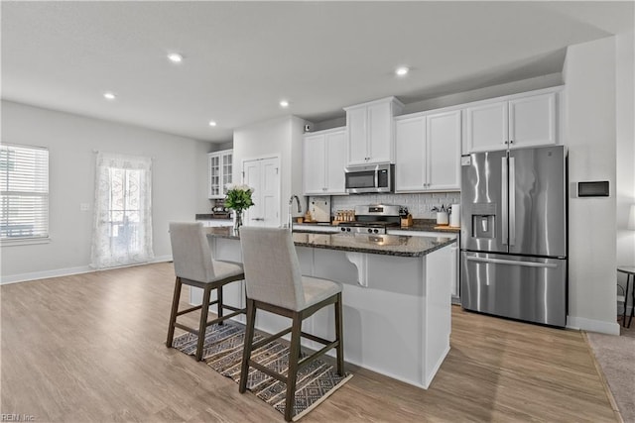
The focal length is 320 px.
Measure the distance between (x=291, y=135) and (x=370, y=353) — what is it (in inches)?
156

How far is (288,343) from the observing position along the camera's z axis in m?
2.66

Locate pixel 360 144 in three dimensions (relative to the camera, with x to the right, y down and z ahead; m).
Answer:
(0.64, -1.01, 4.73)

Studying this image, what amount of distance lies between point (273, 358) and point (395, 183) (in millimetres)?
2995

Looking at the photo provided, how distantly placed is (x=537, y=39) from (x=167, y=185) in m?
6.57

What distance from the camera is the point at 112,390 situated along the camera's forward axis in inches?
78.0

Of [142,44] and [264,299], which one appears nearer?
[264,299]

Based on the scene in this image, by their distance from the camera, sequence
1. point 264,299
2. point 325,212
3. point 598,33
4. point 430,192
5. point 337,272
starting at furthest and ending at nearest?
point 325,212
point 430,192
point 598,33
point 337,272
point 264,299

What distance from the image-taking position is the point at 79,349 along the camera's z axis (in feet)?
8.36

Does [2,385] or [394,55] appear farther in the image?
[394,55]

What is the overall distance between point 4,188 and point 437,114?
626cm

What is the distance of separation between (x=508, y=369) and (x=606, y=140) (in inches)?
91.7

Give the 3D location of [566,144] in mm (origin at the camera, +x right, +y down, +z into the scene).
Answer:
(2530, -687, 3227)

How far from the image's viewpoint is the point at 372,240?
2.35 metres

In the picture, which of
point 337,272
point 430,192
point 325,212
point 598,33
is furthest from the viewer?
point 325,212

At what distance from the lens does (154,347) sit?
8.52ft

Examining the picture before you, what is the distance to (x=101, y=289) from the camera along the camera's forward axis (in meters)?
4.38

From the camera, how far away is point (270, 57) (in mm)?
3281

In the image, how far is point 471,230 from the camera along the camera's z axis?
353 centimetres

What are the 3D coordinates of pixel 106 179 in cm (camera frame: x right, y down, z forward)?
(-382, -58, 575)

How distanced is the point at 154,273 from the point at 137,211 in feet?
5.01

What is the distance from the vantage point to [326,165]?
5211 millimetres

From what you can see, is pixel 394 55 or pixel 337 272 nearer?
pixel 337 272
